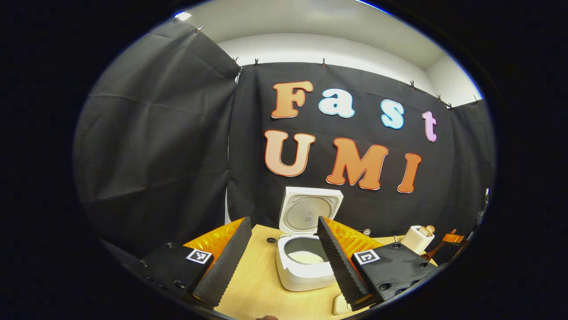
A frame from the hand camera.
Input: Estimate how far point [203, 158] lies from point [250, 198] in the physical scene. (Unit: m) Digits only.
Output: 0.491
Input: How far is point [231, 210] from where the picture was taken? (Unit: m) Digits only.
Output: 1.003
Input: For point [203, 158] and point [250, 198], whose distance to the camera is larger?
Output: point [250, 198]
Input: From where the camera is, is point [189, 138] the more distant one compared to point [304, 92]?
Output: no
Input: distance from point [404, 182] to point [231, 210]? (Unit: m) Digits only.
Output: 1.283
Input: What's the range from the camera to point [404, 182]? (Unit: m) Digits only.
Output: 0.669
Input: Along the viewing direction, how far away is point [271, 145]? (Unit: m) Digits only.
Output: 0.898
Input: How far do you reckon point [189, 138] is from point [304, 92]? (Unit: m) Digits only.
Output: 0.770
